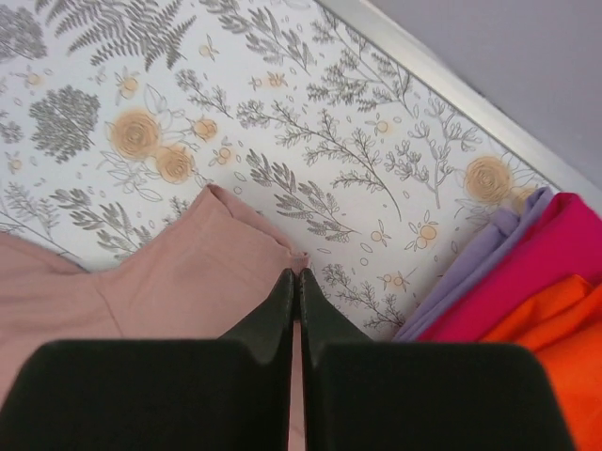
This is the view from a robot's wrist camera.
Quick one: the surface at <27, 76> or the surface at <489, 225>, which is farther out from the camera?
the surface at <27, 76>

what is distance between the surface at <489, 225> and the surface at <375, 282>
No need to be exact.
94 mm

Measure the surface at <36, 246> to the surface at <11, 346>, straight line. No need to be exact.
81 mm

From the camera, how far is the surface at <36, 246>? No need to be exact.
296 mm

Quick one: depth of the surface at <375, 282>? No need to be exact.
296 mm

